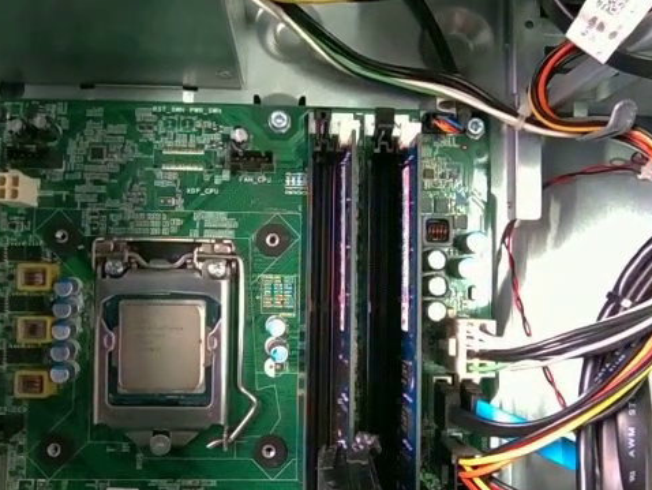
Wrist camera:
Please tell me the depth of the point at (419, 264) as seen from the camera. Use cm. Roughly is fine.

17 cm

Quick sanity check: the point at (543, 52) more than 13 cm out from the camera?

yep

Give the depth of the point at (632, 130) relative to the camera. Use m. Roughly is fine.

0.18 m

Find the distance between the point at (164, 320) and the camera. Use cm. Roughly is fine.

19 cm

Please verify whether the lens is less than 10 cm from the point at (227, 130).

nope

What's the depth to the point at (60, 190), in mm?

191 mm

